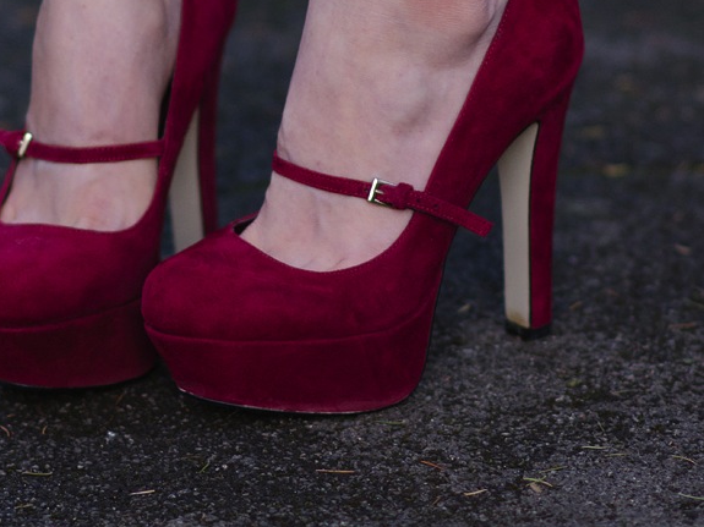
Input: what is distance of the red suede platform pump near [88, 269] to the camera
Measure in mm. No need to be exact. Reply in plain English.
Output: 855 mm from the camera.
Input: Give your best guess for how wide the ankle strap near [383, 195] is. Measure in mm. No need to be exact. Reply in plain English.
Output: Probably around 9 mm.
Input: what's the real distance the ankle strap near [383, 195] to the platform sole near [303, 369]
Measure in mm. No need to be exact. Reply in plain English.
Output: About 75 mm apart.
